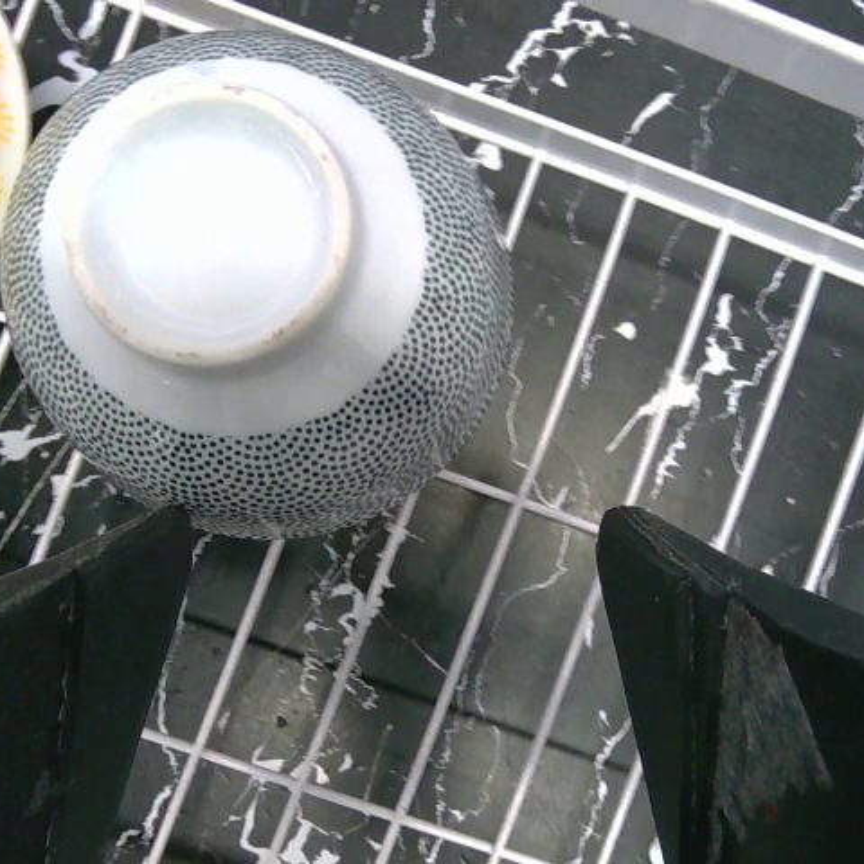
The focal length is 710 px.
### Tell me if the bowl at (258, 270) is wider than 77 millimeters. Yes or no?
yes

